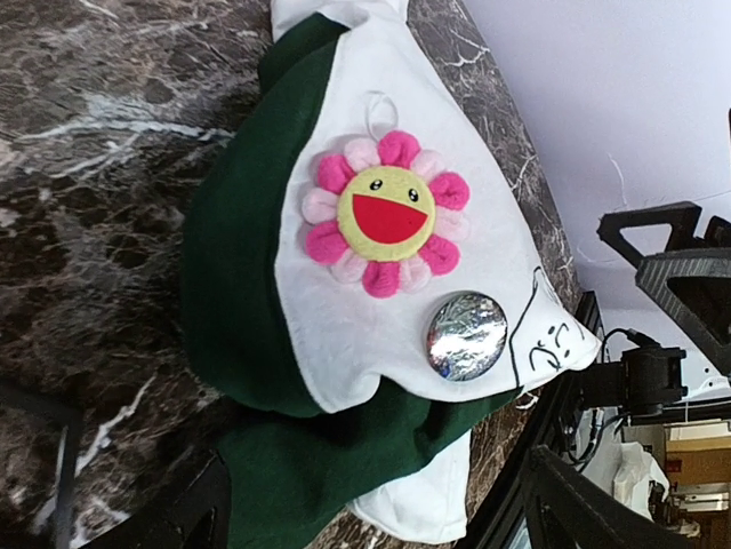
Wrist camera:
Query: Would point x=77, y=73 be more than 6 cm from the camera in this shot?
Result: Yes.
Query: From where the camera sits, does point x=51, y=134 lie nearer than point x=294, y=57?
Result: Yes.
Query: Is point x=458, y=471 nearer to the camera than point x=185, y=421, or the other way round?
Result: Point x=185, y=421.
Query: Length of the straight line joining point x=174, y=375 and point x=458, y=471? Report lengths in cm.
Result: About 21.7 cm.
Query: Distance, point x=294, y=57 to point x=118, y=165? Report lengths in cm.
Result: About 9.9 cm.
Query: Tell me the distance between point x=51, y=134 and point x=77, y=73. Report lengths in cm.
Result: About 3.5 cm.
Query: Need depth of point x=118, y=165 from the camera. Report lengths in cm.
Result: About 15.0 cm.
Query: What's the camera's distance to point x=174, y=375? Report lengths in cm.
Result: About 15.4 cm.
